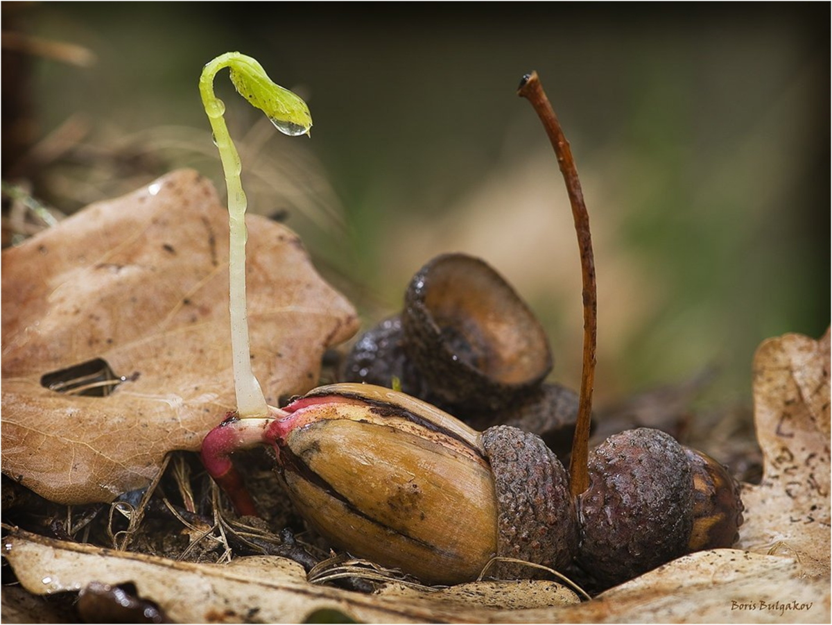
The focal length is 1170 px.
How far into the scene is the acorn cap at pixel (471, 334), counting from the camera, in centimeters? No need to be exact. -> 12cm.
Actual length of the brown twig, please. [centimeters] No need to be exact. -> 3cm.
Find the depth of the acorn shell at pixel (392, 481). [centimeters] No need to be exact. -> 9cm.
